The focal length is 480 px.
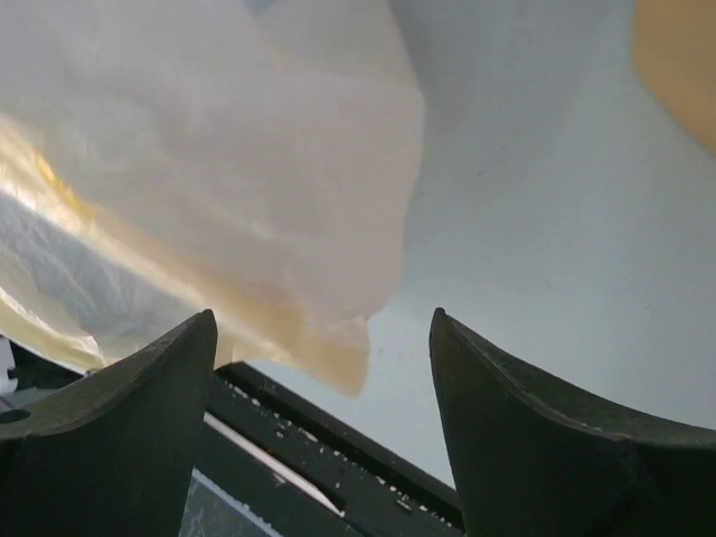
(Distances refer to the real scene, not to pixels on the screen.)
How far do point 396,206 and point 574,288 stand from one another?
0.178m

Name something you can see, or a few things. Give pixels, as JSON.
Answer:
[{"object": "bag", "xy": [184, 168]}]

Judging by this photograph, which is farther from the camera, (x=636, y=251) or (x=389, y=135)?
(x=389, y=135)

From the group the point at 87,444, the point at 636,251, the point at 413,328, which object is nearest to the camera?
the point at 87,444

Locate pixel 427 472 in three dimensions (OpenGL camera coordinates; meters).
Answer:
(0.067, -0.197, -0.470)

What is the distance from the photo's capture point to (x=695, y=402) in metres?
0.391

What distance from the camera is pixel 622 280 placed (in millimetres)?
413

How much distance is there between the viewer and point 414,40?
1.603ft

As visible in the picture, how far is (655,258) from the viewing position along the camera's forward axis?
405 millimetres

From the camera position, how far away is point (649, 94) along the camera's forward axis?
41.0 cm

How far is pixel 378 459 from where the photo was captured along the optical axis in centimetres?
49.0

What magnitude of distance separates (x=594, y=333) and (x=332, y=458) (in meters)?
0.282

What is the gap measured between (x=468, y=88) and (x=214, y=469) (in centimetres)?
50.4

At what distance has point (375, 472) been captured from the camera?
490mm

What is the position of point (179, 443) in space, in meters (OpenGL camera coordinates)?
(-0.042, -0.041, -0.110)

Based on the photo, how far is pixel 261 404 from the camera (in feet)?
1.787

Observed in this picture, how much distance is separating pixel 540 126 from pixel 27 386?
0.576 meters

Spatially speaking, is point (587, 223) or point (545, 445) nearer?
point (545, 445)
